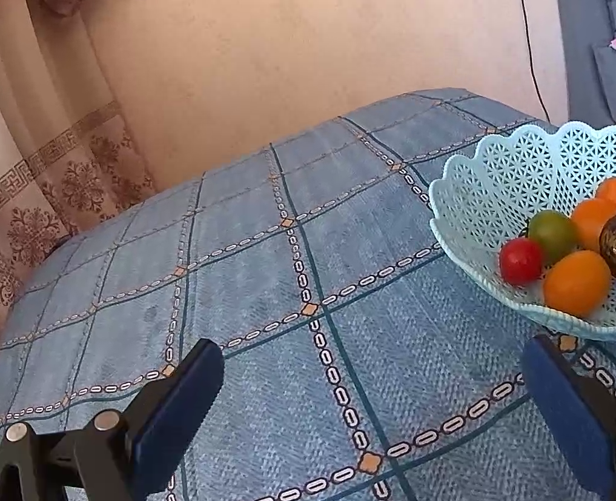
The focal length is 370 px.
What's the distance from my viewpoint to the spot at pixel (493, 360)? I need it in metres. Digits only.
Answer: 0.181
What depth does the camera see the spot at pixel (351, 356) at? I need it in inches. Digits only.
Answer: 8.9
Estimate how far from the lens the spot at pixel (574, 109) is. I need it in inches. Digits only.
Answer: 48.0
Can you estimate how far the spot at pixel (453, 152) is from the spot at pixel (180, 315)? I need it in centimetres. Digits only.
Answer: 31.5
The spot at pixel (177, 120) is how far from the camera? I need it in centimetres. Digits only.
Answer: 113.8
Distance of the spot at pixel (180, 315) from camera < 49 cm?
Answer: yes
